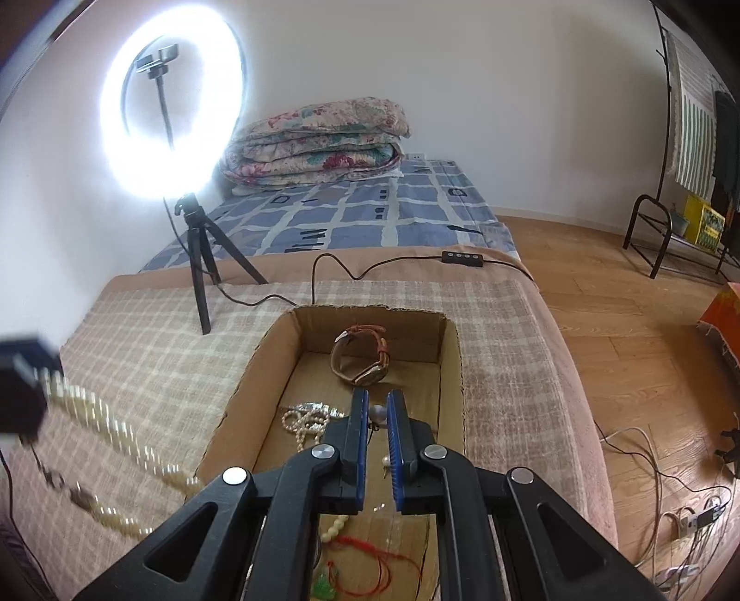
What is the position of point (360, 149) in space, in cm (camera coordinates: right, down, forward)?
(-4.3, -62.4, 89.9)

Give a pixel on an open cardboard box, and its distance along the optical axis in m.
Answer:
[259,360], 0.241 m

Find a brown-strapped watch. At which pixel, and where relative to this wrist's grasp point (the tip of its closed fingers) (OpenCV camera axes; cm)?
[360,356], offset (-1.3, 0.0, 16.9)

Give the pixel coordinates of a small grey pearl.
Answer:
(377, 412)

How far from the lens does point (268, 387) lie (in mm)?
250

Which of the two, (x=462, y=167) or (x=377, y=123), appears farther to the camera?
(x=462, y=167)

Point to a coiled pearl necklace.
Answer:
[305,423]

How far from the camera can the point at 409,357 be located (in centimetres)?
29.2

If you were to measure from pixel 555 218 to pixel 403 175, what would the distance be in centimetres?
104.8

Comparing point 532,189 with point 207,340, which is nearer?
point 207,340

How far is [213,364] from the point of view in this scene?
0.318 m

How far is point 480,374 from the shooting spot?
275 mm

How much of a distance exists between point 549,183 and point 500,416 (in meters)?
1.594

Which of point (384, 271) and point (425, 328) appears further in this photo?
point (384, 271)

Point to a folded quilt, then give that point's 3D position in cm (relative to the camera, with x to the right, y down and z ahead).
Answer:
[314,138], at (-21.0, -66.6, 87.0)

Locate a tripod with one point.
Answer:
(203, 259)

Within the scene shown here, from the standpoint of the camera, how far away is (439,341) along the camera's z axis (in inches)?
10.81

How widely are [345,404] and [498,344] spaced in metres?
0.181

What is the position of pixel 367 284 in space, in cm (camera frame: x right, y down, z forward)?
(-0.7, -5.4, 41.4)

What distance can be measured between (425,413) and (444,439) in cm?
4.1

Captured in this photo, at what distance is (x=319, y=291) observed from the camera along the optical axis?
0.409 m

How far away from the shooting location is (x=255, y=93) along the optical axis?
1065 millimetres

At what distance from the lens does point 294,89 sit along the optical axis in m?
1.062
